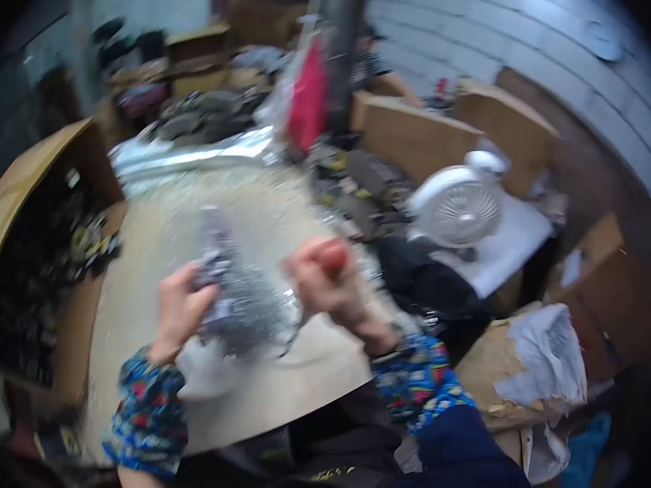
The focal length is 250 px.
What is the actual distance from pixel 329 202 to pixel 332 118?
22.5cm

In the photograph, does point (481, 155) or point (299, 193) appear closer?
point (481, 155)

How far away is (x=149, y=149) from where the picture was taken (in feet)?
2.400

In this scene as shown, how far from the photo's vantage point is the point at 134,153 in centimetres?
72.1

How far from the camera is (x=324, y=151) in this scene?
58.2cm

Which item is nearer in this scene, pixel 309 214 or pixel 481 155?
pixel 481 155

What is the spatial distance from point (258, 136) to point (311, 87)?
0.269m

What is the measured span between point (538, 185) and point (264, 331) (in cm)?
126.4

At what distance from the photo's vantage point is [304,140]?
2.184 feet

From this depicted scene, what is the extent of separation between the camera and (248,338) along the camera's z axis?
1.379ft

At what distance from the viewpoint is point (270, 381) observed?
0.389m

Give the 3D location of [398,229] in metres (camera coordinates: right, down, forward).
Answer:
(0.167, -0.034, 0.562)

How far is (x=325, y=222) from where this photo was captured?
2.020 feet

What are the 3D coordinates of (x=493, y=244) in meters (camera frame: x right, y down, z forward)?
(0.531, -0.001, 0.660)

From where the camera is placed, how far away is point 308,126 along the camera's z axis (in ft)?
2.016

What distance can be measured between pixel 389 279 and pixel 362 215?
162 mm

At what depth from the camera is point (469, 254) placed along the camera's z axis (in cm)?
59.9

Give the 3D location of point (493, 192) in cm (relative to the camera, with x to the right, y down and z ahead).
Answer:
(38.8, -12.2, 47.5)

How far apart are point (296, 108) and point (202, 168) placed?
34.0 centimetres

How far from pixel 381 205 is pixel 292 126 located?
33.4 centimetres
